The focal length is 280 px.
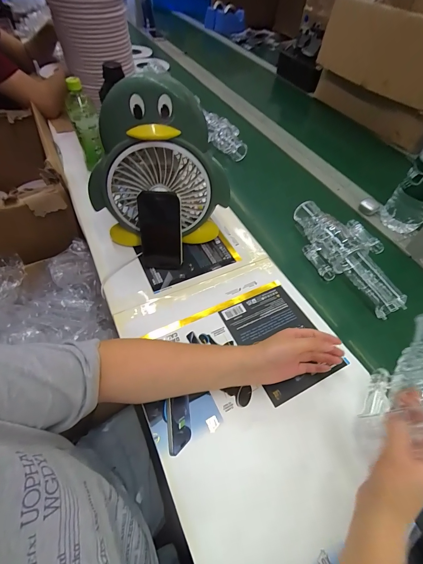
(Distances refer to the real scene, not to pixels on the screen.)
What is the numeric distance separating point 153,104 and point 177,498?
1.765 ft

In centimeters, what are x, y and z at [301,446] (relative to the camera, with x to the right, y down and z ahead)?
(12.4, 22.6, 38.1)

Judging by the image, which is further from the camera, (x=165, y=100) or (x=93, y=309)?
(x=93, y=309)

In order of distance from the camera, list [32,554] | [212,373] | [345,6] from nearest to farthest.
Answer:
[32,554]
[212,373]
[345,6]

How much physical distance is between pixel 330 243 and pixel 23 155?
1096mm

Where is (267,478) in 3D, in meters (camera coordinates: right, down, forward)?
(0.074, 0.256, 0.361)

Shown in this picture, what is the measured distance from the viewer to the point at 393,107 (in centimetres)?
85.4

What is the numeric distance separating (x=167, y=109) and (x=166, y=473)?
51.3 centimetres

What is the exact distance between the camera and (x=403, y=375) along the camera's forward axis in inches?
14.77

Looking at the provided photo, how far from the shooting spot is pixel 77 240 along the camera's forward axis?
70.3 cm

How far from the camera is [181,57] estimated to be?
1357mm

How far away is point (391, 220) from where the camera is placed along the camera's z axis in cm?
68.5

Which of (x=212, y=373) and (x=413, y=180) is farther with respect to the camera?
(x=413, y=180)

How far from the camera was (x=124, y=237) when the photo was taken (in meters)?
0.589

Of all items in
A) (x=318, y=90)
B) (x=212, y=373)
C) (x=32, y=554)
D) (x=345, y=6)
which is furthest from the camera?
(x=318, y=90)

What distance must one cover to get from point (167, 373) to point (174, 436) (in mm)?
92

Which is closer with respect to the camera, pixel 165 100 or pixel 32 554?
pixel 32 554

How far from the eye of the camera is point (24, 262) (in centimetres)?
71.9

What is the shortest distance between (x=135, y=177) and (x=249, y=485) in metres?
0.509

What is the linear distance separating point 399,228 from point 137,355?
668 mm

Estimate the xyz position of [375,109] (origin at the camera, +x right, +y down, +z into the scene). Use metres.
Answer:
(0.536, -0.566, 0.907)

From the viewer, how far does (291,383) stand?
43.2cm

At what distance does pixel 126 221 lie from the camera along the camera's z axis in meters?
0.559
